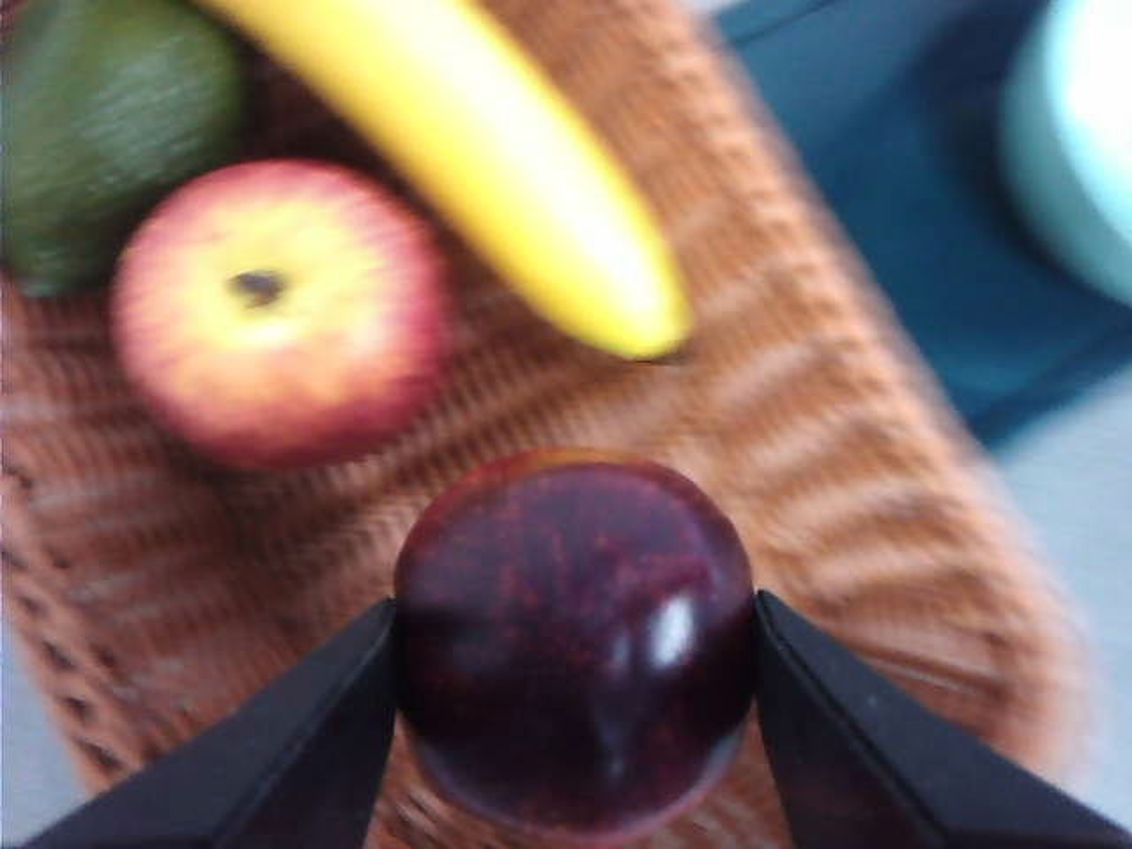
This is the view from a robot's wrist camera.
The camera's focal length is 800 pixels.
> What would you say the width of the red-yellow fruit at (273,310) is?
Approx. 6.9 centimetres
> the banana at (478,158) or the red-yellow fruit at (273,310) nearer to camera
The red-yellow fruit
